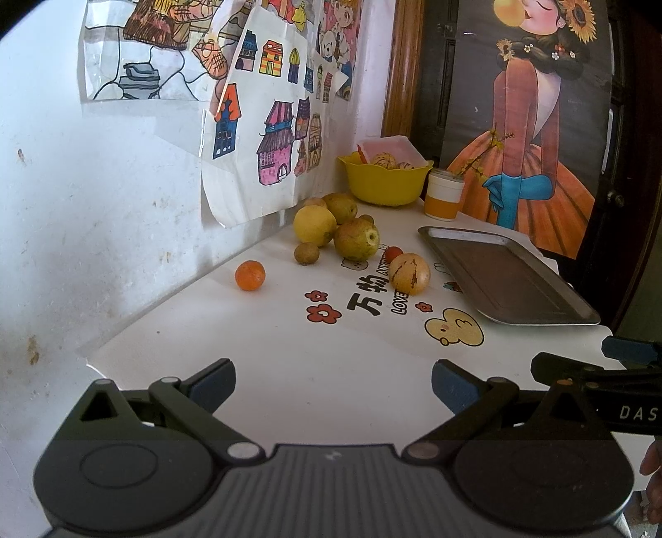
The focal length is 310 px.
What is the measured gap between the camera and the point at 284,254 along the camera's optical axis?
1.226ft

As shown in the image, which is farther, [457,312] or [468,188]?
[468,188]

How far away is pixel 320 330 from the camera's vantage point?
0.248 metres

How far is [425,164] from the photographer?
0.650 meters

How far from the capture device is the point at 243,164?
317 mm

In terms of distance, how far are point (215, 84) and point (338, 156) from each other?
1.493 feet

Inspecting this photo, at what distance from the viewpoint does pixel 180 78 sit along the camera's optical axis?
0.617ft

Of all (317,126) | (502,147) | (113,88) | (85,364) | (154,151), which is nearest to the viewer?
(113,88)

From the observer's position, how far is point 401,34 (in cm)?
57.7

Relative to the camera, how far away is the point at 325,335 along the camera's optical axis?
24.3 cm

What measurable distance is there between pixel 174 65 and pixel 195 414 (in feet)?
0.835

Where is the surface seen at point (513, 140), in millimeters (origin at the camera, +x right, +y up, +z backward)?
(581, 470, -783)

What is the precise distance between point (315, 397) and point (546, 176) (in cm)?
103.7

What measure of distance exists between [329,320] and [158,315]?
0.147 m

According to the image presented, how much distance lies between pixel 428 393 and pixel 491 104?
3.164ft

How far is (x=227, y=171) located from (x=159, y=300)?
0.488ft

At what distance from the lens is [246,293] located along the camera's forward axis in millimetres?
282

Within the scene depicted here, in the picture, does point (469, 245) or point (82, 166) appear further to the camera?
point (469, 245)

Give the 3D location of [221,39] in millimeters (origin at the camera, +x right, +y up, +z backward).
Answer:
(-105, 234, -206)

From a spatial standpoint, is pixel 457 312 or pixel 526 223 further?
pixel 526 223

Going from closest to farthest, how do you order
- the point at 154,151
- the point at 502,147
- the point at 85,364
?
the point at 85,364, the point at 154,151, the point at 502,147

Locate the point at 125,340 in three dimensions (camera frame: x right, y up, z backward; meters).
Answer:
(-0.155, -0.041, -0.190)

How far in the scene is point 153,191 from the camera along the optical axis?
8.27 inches
